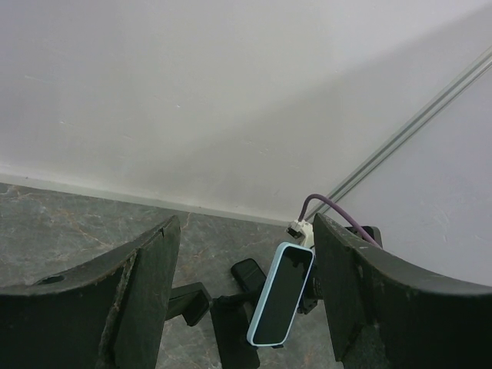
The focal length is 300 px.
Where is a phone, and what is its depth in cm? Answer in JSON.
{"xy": [277, 305], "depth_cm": 43.0}
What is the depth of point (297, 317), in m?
0.625
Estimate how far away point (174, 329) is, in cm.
43.1
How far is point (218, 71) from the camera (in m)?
0.472
